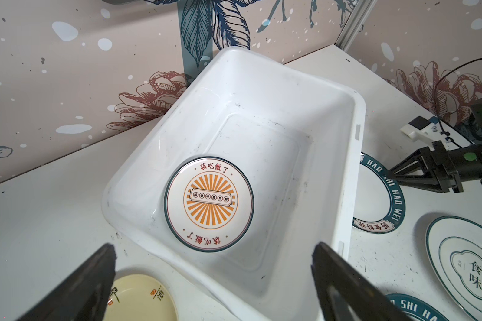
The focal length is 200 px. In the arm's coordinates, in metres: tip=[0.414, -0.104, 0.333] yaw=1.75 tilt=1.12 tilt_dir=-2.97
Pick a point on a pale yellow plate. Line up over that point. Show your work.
Pale yellow plate: at (140, 299)
Going straight down, the gripper lands at: (207, 282)
Error right in the image ≈ -0.107 m
Error up in the image ≈ -0.011 m
Image right, in the arm's axes = (cos(yaw), sin(yaw)) = (cos(1.75), sin(1.75)) = (-0.178, 0.984)
Image up, in the arm's axes = (-sin(yaw), cos(yaw)) = (-0.984, -0.178)
Move = error right × image right + error up × image up = -0.107 × (-0.178, 0.984) + (-0.011) × (-0.984, -0.178) = (0.030, -0.103) m
New position = tip + move = (0.414, -0.104) + (0.030, -0.103) = (0.444, -0.207) m
Length of the move = √(0.030² + (-0.103)²) = 0.107 m
Lined up before the move (within 0.02 m)? 0.107 ≥ 0.02, so no
